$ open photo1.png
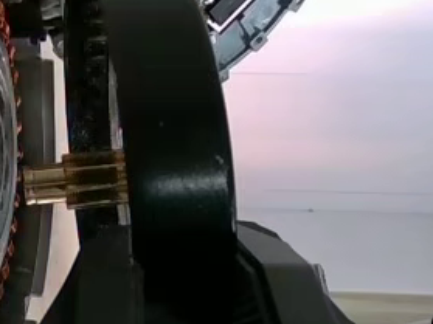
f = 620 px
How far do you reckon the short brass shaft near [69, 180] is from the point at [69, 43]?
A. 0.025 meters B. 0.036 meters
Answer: B.
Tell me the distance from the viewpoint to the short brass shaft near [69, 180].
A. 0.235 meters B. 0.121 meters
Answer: B.
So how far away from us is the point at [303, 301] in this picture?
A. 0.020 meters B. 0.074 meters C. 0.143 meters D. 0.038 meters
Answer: B.
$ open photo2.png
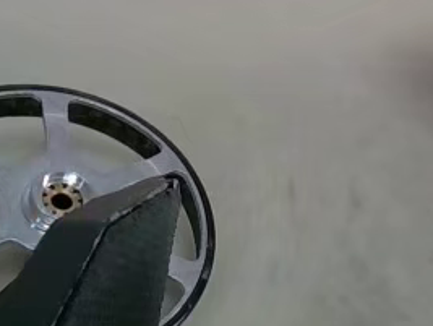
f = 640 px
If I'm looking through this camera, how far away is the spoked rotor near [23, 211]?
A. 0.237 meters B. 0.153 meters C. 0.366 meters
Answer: B.
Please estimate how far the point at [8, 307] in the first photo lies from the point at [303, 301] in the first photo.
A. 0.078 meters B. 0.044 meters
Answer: A.
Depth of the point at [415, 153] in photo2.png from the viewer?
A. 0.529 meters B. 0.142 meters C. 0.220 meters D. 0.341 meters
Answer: C.
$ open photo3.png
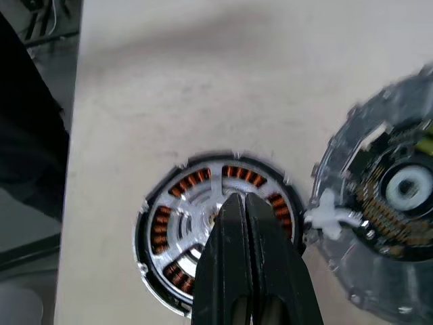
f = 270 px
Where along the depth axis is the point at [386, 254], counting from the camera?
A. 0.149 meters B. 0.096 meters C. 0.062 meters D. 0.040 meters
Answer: B.
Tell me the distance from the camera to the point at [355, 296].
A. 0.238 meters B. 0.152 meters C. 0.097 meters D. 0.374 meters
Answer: C.
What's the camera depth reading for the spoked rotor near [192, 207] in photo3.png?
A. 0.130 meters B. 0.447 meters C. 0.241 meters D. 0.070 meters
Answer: A.
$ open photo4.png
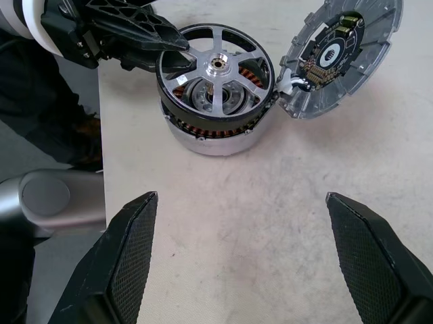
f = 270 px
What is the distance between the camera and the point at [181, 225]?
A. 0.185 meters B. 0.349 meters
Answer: A.
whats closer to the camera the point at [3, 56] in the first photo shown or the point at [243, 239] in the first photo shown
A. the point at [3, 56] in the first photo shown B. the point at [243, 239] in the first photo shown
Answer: B.
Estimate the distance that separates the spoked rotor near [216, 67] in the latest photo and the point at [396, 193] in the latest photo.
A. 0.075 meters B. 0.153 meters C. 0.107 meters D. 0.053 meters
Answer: B.
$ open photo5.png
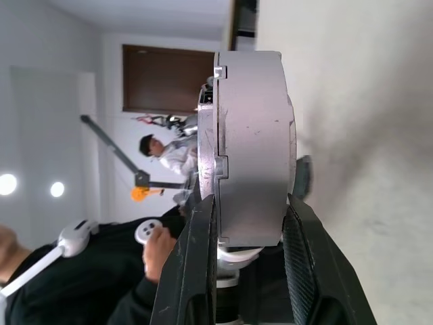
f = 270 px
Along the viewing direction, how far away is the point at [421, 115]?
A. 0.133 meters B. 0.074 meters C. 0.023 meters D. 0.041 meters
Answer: A.
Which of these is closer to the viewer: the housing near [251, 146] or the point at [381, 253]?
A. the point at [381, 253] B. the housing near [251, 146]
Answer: B.
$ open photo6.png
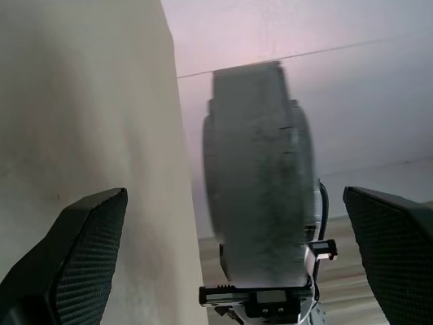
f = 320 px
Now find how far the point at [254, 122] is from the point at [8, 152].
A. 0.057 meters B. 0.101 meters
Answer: B.
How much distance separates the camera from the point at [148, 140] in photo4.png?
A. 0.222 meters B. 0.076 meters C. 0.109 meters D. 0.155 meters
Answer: A.
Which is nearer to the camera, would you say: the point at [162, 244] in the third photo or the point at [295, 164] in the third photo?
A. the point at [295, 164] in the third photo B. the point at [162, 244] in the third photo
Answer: B.
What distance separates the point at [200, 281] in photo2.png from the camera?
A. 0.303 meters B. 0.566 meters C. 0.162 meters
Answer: C.
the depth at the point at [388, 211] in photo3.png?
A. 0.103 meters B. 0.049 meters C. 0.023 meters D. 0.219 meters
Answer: A.
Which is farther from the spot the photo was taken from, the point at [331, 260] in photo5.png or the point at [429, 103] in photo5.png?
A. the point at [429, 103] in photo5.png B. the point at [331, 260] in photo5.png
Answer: A.
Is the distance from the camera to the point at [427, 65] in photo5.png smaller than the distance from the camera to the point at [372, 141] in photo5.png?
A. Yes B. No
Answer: A.
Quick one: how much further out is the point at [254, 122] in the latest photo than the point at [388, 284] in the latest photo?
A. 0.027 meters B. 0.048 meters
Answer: A.
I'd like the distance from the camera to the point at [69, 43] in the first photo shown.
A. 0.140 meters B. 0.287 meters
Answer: A.
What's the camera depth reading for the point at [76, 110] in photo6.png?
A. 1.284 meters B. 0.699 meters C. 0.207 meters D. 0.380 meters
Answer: C.
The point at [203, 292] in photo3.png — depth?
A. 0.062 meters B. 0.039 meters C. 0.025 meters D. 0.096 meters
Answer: A.
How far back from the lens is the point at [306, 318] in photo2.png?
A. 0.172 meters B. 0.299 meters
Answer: A.
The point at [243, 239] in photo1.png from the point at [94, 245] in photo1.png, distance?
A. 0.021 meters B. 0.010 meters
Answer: A.
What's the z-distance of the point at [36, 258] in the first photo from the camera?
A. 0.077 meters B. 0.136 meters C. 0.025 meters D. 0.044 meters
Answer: B.
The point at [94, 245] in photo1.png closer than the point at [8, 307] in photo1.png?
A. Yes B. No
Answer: A.
